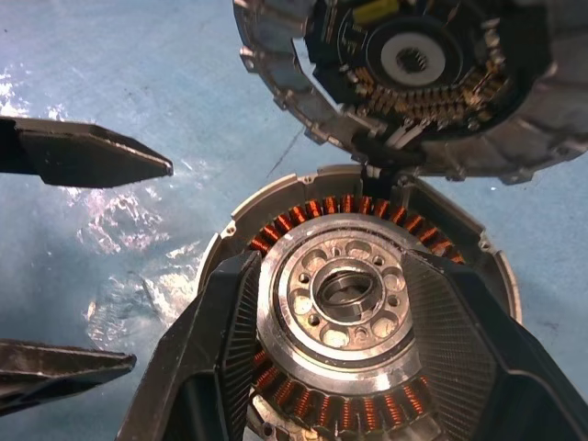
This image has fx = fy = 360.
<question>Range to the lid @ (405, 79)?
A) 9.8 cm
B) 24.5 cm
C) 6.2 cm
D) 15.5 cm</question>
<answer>A) 9.8 cm</answer>
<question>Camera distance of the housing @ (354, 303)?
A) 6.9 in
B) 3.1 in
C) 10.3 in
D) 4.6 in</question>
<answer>D) 4.6 in</answer>
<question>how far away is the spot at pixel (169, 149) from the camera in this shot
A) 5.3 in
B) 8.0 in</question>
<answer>B) 8.0 in</answer>
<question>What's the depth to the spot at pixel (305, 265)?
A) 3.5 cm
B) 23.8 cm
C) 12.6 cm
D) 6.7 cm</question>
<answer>C) 12.6 cm</answer>
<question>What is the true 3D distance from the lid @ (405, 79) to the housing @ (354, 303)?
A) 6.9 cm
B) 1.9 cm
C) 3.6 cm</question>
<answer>A) 6.9 cm</answer>
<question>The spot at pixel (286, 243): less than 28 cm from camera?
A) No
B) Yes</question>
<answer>B) Yes</answer>
